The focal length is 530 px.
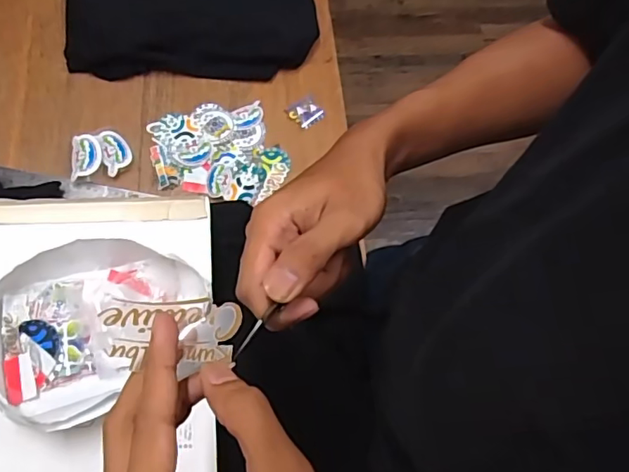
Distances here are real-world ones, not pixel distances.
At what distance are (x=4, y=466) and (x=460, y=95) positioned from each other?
495 mm

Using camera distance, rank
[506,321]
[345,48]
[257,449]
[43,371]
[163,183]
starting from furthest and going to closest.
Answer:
[345,48], [163,183], [43,371], [506,321], [257,449]

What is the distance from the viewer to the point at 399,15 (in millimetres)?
1916

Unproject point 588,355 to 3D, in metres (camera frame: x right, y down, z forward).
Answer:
(0.147, 0.064, 0.309)

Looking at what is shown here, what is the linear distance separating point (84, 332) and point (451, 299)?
32.4 cm

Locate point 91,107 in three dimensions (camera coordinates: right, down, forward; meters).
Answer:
(-0.331, -0.191, 0.749)

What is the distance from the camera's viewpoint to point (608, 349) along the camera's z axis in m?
0.303

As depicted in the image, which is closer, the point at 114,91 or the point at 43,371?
the point at 43,371

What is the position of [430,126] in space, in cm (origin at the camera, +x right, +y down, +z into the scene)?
(7.9, -7.7, 37.7)

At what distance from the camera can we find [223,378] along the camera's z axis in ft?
0.780

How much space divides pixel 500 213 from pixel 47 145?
61.4 cm

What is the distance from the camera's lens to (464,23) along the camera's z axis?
192.1 centimetres

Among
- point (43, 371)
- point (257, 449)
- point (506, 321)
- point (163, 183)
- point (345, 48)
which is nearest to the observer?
point (257, 449)

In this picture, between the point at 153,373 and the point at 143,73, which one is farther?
the point at 143,73

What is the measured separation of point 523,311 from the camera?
0.348 m

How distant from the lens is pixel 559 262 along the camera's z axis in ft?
1.075

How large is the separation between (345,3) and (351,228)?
181.3 cm

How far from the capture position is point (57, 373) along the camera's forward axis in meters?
0.462

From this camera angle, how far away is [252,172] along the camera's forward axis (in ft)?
2.415

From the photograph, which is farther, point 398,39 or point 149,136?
point 398,39

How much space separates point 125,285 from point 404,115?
0.306 meters

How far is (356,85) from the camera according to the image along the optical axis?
5.808 ft

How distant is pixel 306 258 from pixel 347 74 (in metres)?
1.584
